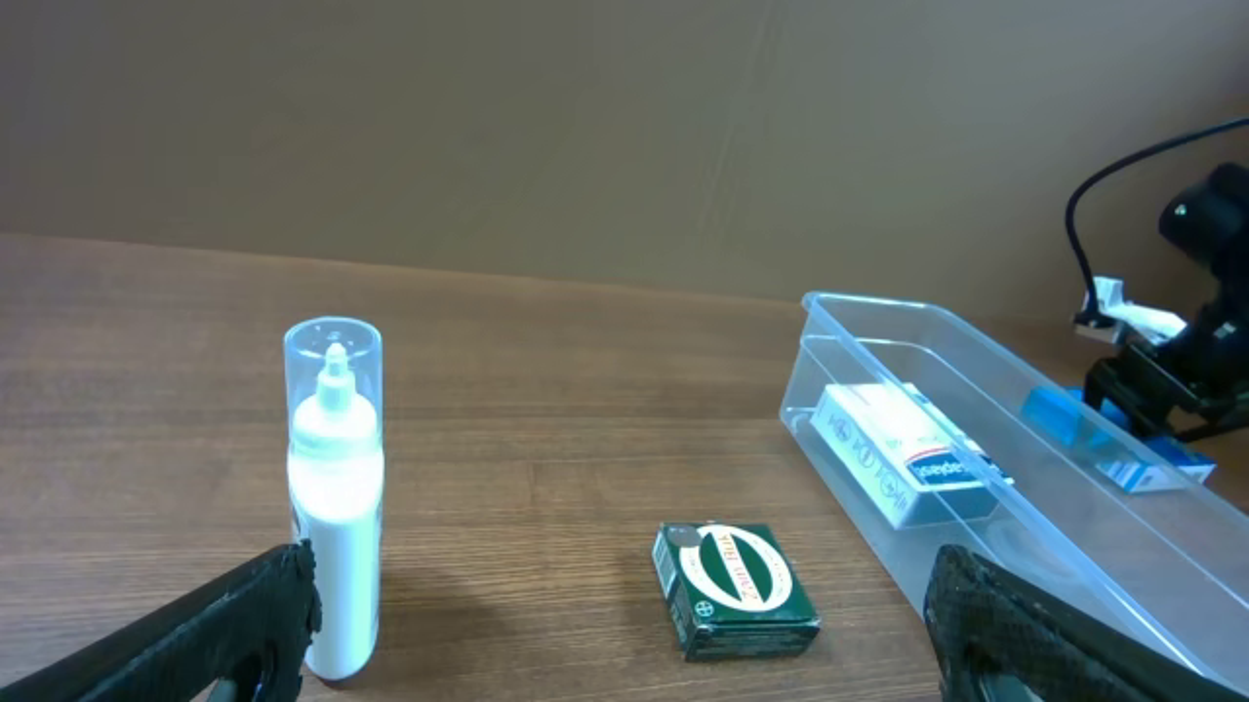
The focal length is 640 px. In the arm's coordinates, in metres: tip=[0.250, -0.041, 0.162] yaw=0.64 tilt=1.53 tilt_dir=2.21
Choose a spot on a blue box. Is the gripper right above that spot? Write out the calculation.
Blue box: pixel (1103, 433)
Going straight down, the gripper lands: below the image
Gap right in the image ≈ 0.300 m
Gap up in the image ≈ 0.234 m
Image right, in the arm's axes = (cos(yaw), sin(yaw)) = (cos(0.64), sin(0.64)) = (0.802, 0.597)
Image up, in the arm's axes = (-sin(yaw), cos(yaw)) = (-0.597, 0.802)
Move = gap right × image right + gap up × image up = 0.300 × (0.802, 0.597) + 0.234 × (-0.597, 0.802) = (0.101, 0.367) m
Target = tip + move = (0.250, -0.041) + (0.101, 0.367) = (0.351, 0.326) m
Length of the move = √(0.101² + 0.367²) = 0.381 m
Lined up (within 0.02 m)? 0.381 ≥ 0.02, so no
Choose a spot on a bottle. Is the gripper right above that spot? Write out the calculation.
Bottle: pixel (334, 496)
Going straight down, the gripper lands: below the image
Gap right in the image ≈ -0.079 m
Gap up in the image ≈ 0.088 m
Image right, in the arm's axes = (cos(yaw), sin(yaw)) = (cos(0.64), sin(0.64)) = (0.802, 0.597)
Image up, in the arm's axes = (-sin(yaw), cos(yaw)) = (-0.597, 0.802)
Move = gap right × image right + gap up × image up = -0.079 × (0.802, 0.597) + 0.088 × (-0.597, 0.802) = (-0.116, 0.023) m
Target = tip + move = (0.250, -0.041) + (-0.116, 0.023) = (0.134, -0.018) m
Length of the move = √((-0.116)² + 0.023²) = 0.118 m
Lined up (within 0.02 m)? 0.118 ≥ 0.02, so no
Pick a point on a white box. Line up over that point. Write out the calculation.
White box: pixel (912, 453)
Going straight down, the gripper lands: below the image
Gap right in the image ≈ 0.182 m
Gap up in the image ≈ 0.215 m
Image right, in the arm's axes = (cos(yaw), sin(yaw)) = (cos(0.64), sin(0.64)) = (0.802, 0.597)
Image up, in the arm's axes = (-sin(yaw), cos(yaw)) = (-0.597, 0.802)
Move = gap right × image right + gap up × image up = 0.182 × (0.802, 0.597) + 0.215 × (-0.597, 0.802) = (0.018, 0.281) m
Target = tip + move = (0.250, -0.041) + (0.018, 0.281) = (0.268, 0.240) m
Length of the move = √(0.018² + 0.281²) = 0.282 m
Lined up before moving (within 0.02 m)? 0.282 ≥ 0.02, so no
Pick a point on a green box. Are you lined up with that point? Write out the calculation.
Green box: pixel (736, 584)
Going straight down, the gripper lands: below the image
Gap right in the image ≈ 0.083 m
Gap up in the image ≈ 0.144 m
Image right, in the arm's axes = (cos(yaw), sin(yaw)) = (cos(0.64), sin(0.64)) = (0.802, 0.597)
Image up, in the arm's axes = (-sin(yaw), cos(yaw)) = (-0.597, 0.802)
Move = gap right × image right + gap up × image up = 0.083 × (0.802, 0.597) + 0.144 × (-0.597, 0.802) = (-0.019, 0.165) m
Target = tip + move = (0.250, -0.041) + (-0.019, 0.165) = (0.231, 0.124) m
Length of the move = √((-0.019)² + 0.165²) = 0.166 m
Lined up (within 0.02 m)? 0.166 ≥ 0.02, so no
